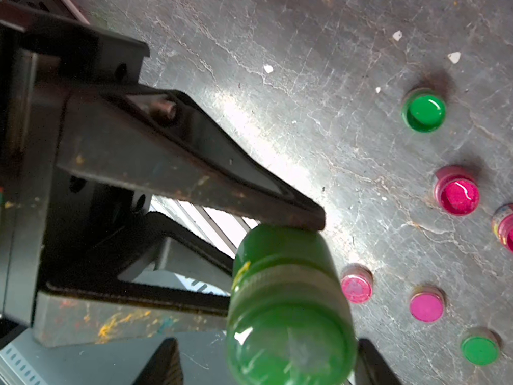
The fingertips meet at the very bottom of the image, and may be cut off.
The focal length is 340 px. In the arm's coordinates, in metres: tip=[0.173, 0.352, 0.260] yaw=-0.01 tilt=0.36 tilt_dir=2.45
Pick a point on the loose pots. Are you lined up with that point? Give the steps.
Loose pots: pixel (457, 193)
Where the gripper would land: (272, 362)
Offset right in the picture ≈ 0.094 m
Offset up in the picture ≈ -0.015 m (as if seen from straight overhead; perspective puts the point's pixel above the landing spot)
Picture right, in the arm's axes = (cos(yaw), sin(yaw)) = (cos(-0.01), sin(-0.01)) = (1.000, -0.010)
Picture up, in the arm's axes = (-sin(yaw), cos(yaw)) = (0.010, 1.000)
Move = offset right * picture right + offset up * picture up = 0.094 * (1.000, -0.010) + (-0.015) * (0.010, 1.000) = (0.094, -0.016) m
New position = tip + move = (0.173, 0.352) + (0.094, -0.016) = (0.267, 0.336) m
Distance to move = sqrt(0.094^2 + (-0.016)^2) = 0.095 m
Lined up (within 0.02 m)? 0.095 >= 0.02, so no
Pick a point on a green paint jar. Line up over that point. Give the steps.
Green paint jar: pixel (279, 258)
Where the gripper would land: (272, 362)
Offset right in the picture ≈ 0.001 m
Offset up in the picture ≈ 0.026 m
Picture right, in the arm's axes = (cos(yaw), sin(yaw)) = (cos(-0.01), sin(-0.01)) = (1.000, -0.010)
Picture up, in the arm's axes = (-sin(yaw), cos(yaw)) = (0.010, 1.000)
Move = offset right * picture right + offset up * picture up = 0.001 * (1.000, -0.010) + 0.026 * (0.010, 1.000) = (0.001, 0.026) m
New position = tip + move = (0.173, 0.352) + (0.001, 0.026) = (0.174, 0.378) m
Distance to move = sqrt(0.001^2 + 0.026^2) = 0.026 m
Lined up before the move (within 0.02 m)? 0.026 >= 0.02, so no
